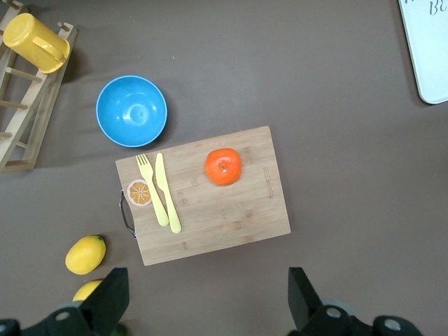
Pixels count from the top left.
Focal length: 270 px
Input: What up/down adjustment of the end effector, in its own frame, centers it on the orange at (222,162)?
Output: 0.047 m up
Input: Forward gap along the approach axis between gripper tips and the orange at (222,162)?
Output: Roughly 0.361 m
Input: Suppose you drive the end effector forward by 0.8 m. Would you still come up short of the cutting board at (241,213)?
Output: No
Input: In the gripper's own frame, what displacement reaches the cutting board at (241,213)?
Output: 0.043 m to the right; 0.065 m down; 0.415 m forward
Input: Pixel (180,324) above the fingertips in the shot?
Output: No
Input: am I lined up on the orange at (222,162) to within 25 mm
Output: No
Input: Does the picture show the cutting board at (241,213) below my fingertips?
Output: No
